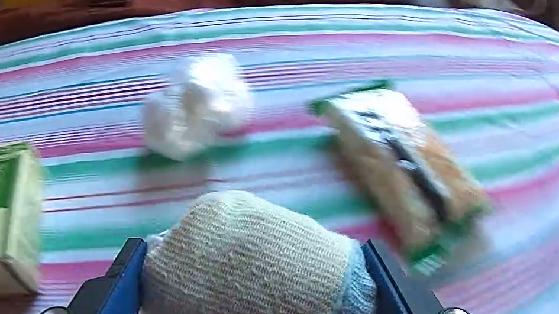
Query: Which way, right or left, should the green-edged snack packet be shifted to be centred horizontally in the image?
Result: left
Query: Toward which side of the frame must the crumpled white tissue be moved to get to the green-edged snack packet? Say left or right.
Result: right
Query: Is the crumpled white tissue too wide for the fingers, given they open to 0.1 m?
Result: nope
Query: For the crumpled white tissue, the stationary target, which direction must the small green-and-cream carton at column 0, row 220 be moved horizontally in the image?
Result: right
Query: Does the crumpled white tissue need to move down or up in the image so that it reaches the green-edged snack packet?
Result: down
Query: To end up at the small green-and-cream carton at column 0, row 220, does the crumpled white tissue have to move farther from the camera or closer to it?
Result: closer
